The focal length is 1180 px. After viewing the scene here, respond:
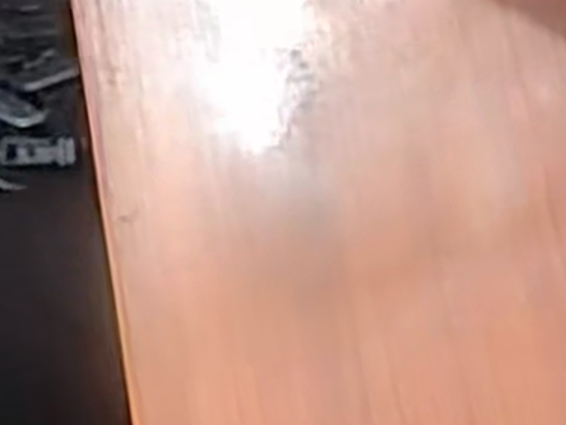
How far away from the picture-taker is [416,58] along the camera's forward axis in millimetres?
357

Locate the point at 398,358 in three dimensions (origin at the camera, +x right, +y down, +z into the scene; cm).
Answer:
(3.4, 4.3, 34.6)

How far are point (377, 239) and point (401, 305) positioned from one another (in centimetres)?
2.1

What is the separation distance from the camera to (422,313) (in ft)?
1.142

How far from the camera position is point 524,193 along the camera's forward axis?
1.151 feet

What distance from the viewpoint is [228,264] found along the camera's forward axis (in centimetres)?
34.9

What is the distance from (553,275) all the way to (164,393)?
118mm

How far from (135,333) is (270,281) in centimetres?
4.0

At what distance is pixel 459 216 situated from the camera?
1.151ft

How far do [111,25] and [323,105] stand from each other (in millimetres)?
69

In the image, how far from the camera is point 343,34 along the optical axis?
0.360 metres

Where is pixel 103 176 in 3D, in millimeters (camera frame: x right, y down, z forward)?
(-52, -11, 360)

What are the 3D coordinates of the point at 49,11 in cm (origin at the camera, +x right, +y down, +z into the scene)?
(-14.8, -12.9, 77.2)

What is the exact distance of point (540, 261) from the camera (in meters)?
0.349

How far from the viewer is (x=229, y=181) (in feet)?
1.167

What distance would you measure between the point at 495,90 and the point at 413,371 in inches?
3.47

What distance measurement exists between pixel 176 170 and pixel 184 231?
1.9 cm

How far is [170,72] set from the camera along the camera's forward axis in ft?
1.189
